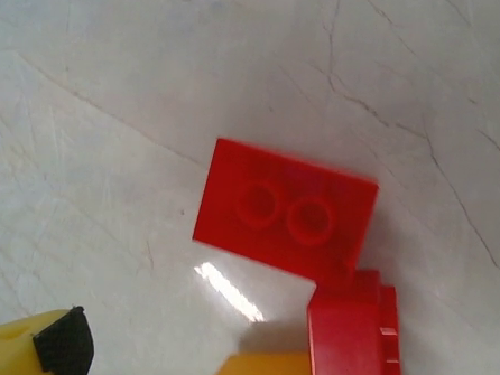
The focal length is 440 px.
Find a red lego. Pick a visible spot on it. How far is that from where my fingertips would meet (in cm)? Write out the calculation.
Where the fingertips would meet: at (303, 330), depth ≈ 9.3 cm
Red lego: at (290, 214), depth ≈ 12.3 cm
Ahead = object depth - fingertip depth = 12.3 - 9.3 = 3.0 cm
Right of the fingertips ≈ -0.3 cm
Down from the fingertips ≈ -2.1 cm
Straight-line distance = sqrt(ahead^2 + right^2 + down^2) = sqrt(3.0^2 + (-0.3)^2 + (-2.1)^2) = 3.7 cm
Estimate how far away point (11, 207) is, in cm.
16.7
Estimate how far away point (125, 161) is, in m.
0.157
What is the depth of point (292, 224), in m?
0.123
